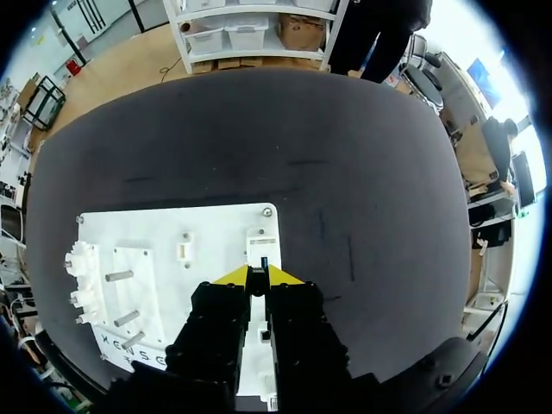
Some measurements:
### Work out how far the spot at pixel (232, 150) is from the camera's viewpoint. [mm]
The spot at pixel (232, 150) sits about 205 millimeters away.

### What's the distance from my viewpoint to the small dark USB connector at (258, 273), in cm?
Maybe 10.2 centimeters.

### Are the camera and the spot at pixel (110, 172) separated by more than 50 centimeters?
No

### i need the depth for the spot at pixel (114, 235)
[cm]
The depth is 16.7 centimeters.

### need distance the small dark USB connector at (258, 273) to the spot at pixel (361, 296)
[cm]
My estimate is 15.6 centimeters.

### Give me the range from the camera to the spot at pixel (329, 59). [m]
The depth is 0.999 meters.

